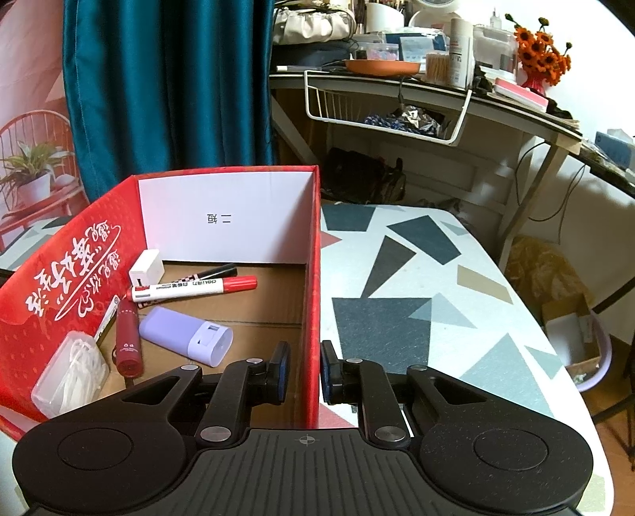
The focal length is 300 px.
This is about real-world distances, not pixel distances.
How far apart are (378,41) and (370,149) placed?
48.6 centimetres

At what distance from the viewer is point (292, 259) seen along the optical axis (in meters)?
0.347

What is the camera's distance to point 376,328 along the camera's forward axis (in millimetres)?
293

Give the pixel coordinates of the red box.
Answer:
(313, 278)

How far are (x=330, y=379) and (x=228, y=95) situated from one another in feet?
2.021

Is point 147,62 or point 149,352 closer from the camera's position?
point 149,352

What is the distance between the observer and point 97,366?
0.642 ft

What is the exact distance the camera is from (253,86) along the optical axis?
559 mm

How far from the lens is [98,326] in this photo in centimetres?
23.9

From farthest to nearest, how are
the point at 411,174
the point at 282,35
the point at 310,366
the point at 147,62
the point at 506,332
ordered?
1. the point at 411,174
2. the point at 282,35
3. the point at 147,62
4. the point at 506,332
5. the point at 310,366

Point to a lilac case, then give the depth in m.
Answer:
(184,334), 0.244 m

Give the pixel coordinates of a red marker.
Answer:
[195, 288]

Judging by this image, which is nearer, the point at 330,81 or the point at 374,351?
the point at 374,351

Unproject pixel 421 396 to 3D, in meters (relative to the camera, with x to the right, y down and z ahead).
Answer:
(0.031, 0.033, 0.073)

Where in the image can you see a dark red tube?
[128, 337]

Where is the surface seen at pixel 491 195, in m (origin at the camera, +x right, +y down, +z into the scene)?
(0.677, -0.302, 0.912)

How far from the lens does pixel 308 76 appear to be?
0.542 metres

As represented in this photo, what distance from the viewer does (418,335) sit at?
0.931 feet

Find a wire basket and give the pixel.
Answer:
(385,106)

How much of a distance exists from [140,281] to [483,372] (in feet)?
1.225

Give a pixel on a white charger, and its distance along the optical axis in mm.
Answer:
(146,268), 296 mm

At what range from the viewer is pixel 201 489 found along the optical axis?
0.132ft

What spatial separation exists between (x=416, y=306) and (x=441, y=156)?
865 millimetres
